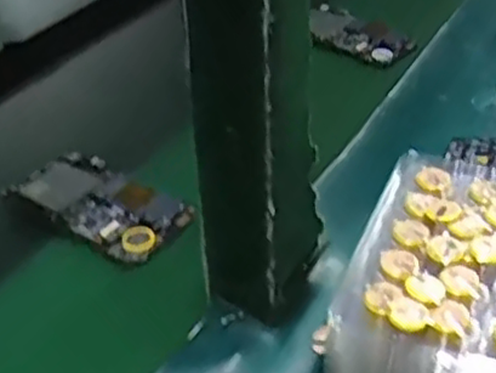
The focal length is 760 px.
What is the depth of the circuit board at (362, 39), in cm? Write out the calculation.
Endpoints: (309, 14), (415, 49)
Actual size: about 10.8 cm
Size in the image = sqrt((415 - 309)^2 + (49 - 14)^2) = 112 px
Depth = focal length * actual size / size in the image = 760 * 10.8 / 112 = 73.3 cm
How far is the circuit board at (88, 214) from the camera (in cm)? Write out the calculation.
Endpoints: (4, 192), (194, 216)
Actual size: about 13.0 cm
Size in the image = sqrt((194 - 4)^2 + (216 - 192)^2) = 192 px
Depth = focal length * actual size / size in the image = 760 * 13.0 / 192 = 51.5 cm
